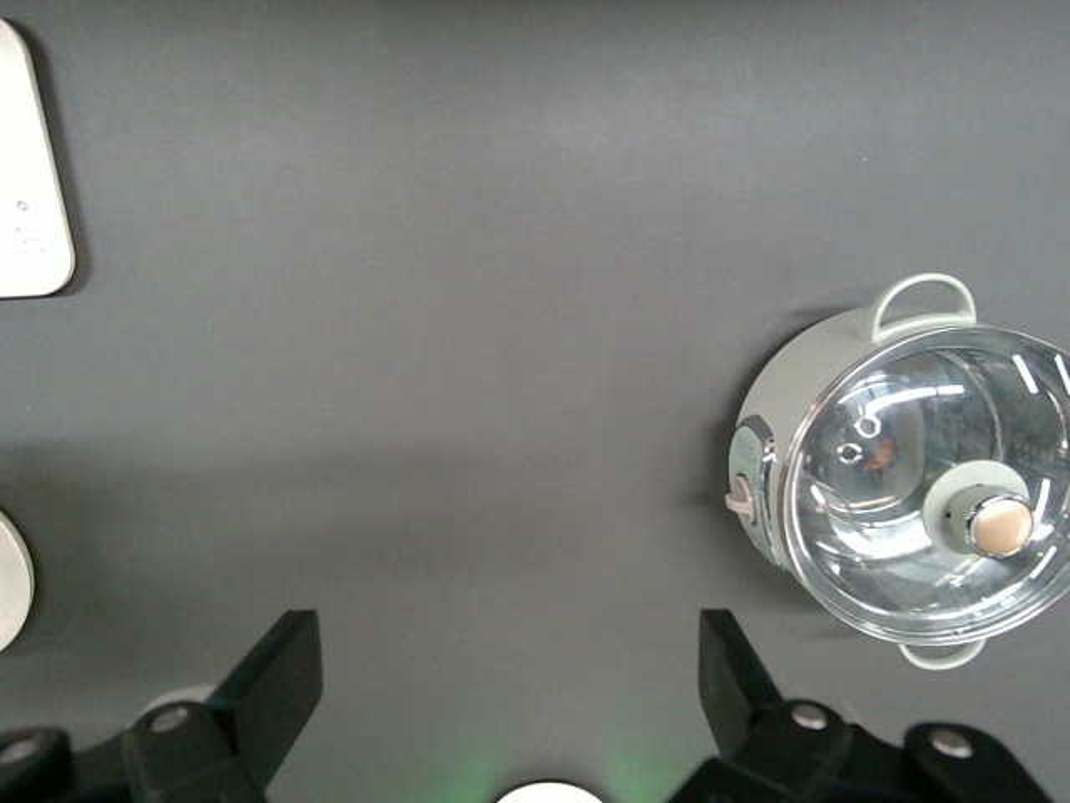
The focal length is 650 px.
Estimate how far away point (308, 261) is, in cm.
55.7
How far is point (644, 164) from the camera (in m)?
0.536
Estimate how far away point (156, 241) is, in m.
0.554
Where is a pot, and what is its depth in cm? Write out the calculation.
Location: (960, 494)
Endpoints: (828, 607), (1015, 332)
Span in pixels = √((1015 - 828)² + (607 - 332)²) = 333 px
Physical span ≈ 23.7 cm
Distance from the camera = focal length × physical span / span in pixels = 650 × 23.7 / 333 = 46.3 cm
